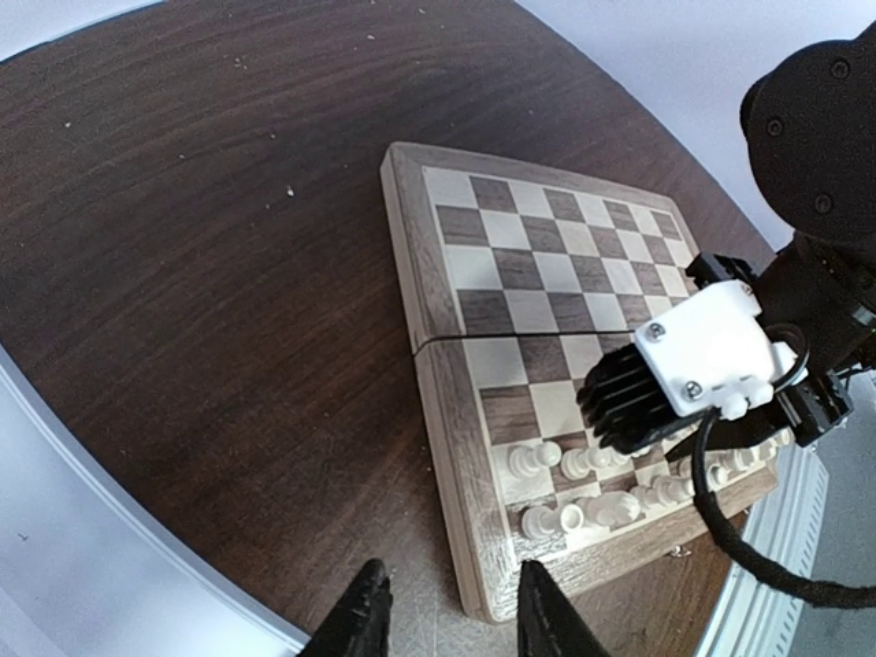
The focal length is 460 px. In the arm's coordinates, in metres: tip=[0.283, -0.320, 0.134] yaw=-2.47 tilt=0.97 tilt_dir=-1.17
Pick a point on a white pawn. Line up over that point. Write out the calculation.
White pawn: pixel (527, 461)
Where the gripper would land: (356, 571)
Error right in the image ~ 0.076 m
Error up in the image ~ 0.056 m
Image right, in the arm's axes = (cos(yaw), sin(yaw)) = (cos(-2.47), sin(-2.47)) = (-0.783, -0.622)
Image up, in the arm's axes = (-sin(yaw), cos(yaw)) = (0.622, -0.783)
Move = error right * image right + error up * image up = 0.076 * (-0.783, -0.622) + 0.056 * (0.622, -0.783) = (-0.025, -0.091) m
New position = tip + move = (0.283, -0.320) + (-0.025, -0.091) = (0.258, -0.411) m
Distance to move = sqrt((-0.025)**2 + (-0.091)**2) = 0.094 m
Lined up before the move (within 0.02 m)? 0.094 >= 0.02, so no
